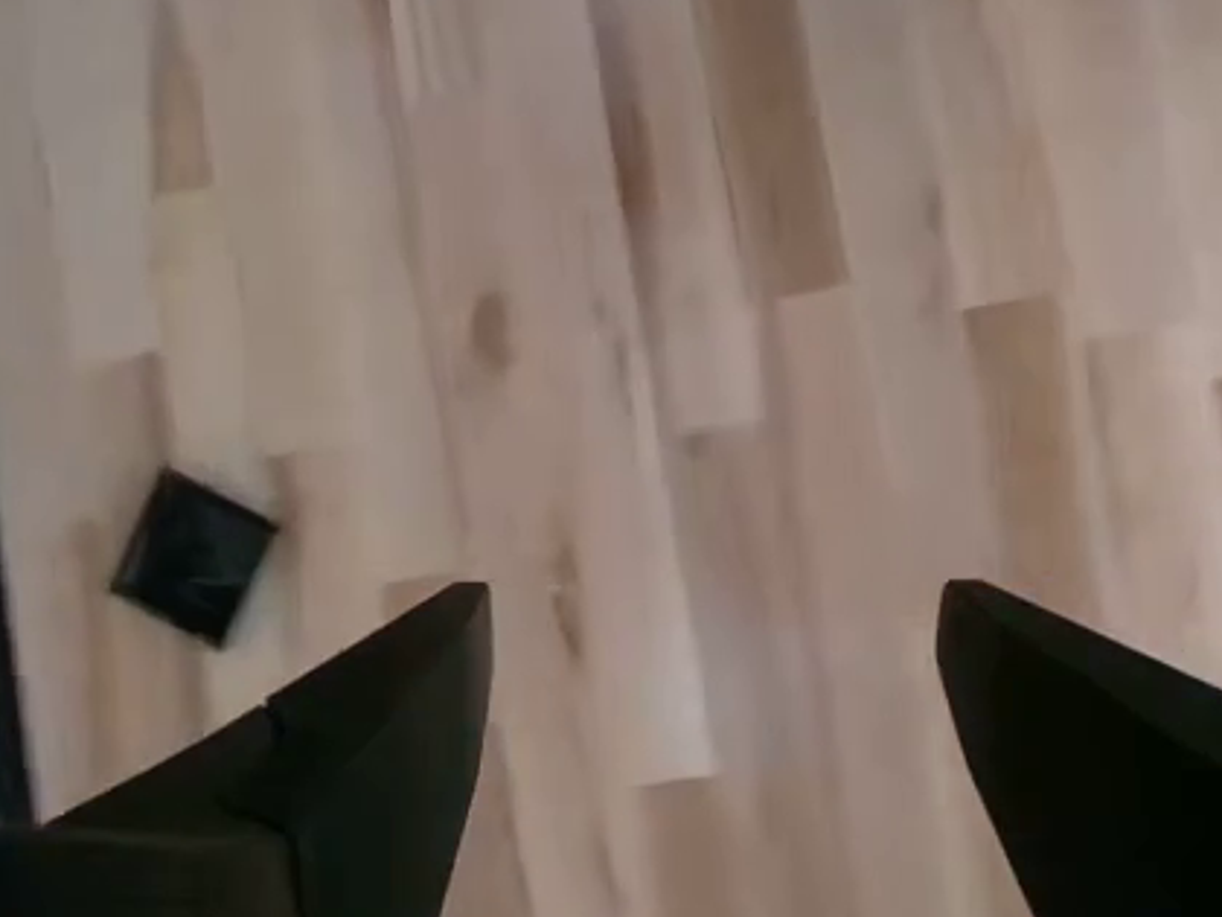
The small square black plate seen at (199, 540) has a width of 57 millimeters.
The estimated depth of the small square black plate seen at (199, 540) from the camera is 410 millimeters.
